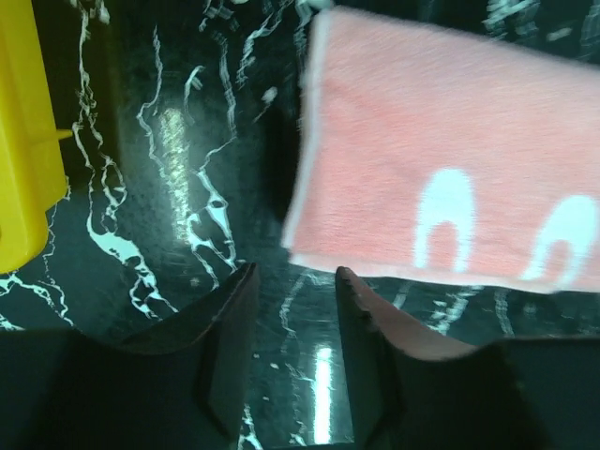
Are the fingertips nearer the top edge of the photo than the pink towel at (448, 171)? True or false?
false
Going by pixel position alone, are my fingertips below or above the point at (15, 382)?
above
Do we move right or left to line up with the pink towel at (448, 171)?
right
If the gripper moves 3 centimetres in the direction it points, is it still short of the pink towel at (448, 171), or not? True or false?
true
